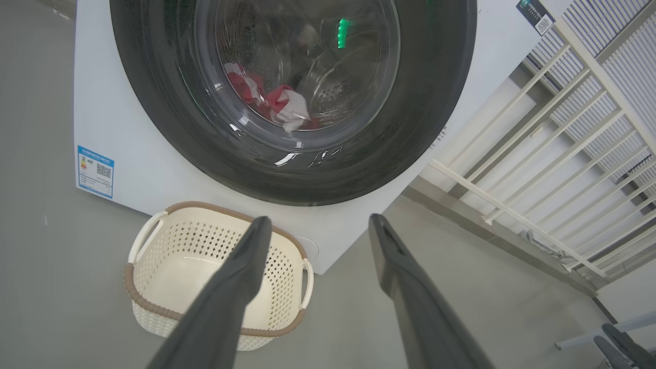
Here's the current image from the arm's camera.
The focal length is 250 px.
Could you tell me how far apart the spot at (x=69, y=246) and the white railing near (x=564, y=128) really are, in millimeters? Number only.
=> 2053
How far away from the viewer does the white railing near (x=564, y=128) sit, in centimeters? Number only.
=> 132.0
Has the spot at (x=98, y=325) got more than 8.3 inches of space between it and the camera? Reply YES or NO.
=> YES.
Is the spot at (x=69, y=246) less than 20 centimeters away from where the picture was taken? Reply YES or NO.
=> NO.
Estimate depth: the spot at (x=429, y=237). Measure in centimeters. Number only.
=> 129.6
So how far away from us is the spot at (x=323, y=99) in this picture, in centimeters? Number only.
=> 49.8
